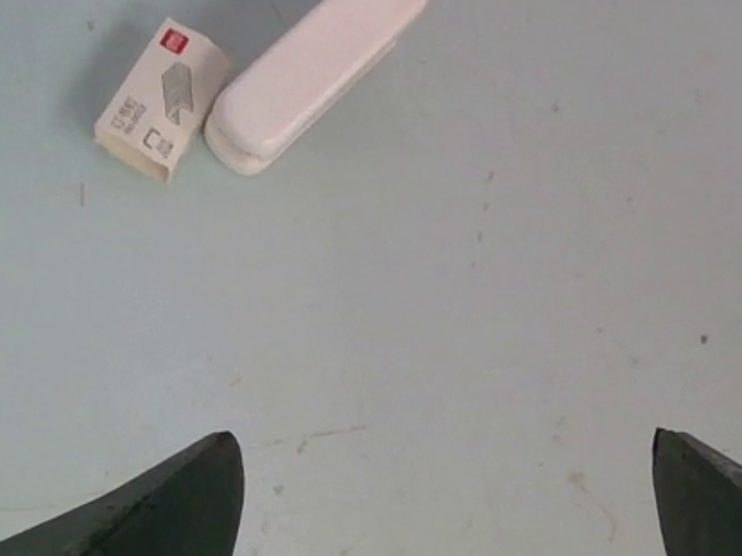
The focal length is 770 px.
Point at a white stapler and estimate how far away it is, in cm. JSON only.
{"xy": [318, 60], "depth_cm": 29.3}
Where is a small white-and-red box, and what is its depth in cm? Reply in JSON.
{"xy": [163, 97], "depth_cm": 28.4}
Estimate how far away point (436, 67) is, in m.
0.363
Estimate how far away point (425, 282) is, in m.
0.348
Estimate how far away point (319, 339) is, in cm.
32.3
